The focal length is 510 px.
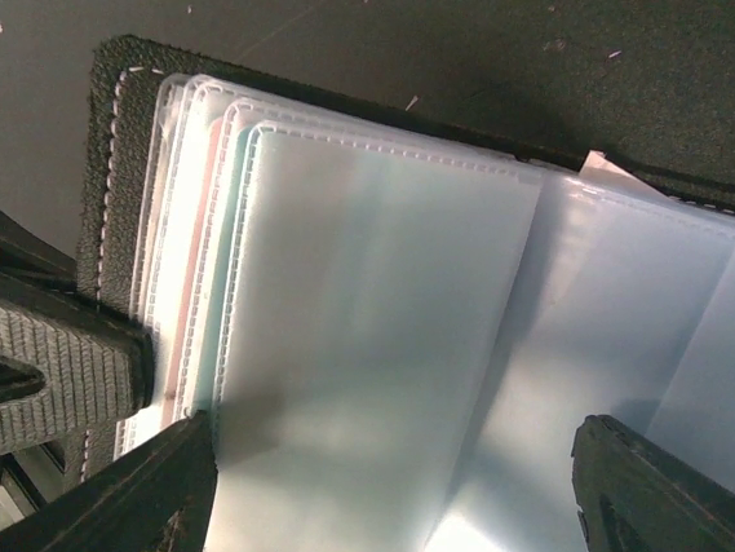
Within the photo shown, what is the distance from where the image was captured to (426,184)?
9.0cm

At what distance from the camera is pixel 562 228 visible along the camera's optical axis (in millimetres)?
100

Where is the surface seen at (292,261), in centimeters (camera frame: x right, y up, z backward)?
(-1.3, 0.2, -8.8)

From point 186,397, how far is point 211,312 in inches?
0.70

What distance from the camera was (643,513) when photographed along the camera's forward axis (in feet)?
0.23

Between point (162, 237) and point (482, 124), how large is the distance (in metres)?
0.07

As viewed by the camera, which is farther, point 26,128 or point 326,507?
point 26,128

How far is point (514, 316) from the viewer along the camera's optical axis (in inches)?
4.19

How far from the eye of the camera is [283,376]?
3.75 inches

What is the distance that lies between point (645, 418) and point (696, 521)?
0.04 meters

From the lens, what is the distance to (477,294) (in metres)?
0.10

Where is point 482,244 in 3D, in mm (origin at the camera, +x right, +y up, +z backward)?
(22, 6, -98)

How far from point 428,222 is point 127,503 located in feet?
0.21

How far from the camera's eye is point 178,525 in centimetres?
8.4

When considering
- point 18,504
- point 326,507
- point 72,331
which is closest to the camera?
point 72,331

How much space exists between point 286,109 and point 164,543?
73mm

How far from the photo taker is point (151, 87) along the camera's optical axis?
3.19 inches

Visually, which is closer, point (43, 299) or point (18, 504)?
point (43, 299)

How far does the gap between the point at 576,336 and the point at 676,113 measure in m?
0.05

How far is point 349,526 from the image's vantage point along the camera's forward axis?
113 mm

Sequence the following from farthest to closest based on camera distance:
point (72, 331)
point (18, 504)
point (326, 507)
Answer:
1. point (18, 504)
2. point (326, 507)
3. point (72, 331)

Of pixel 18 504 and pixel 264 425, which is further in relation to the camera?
pixel 18 504

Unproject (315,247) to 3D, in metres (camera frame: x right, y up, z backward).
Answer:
(-0.009, 0.005, -0.088)
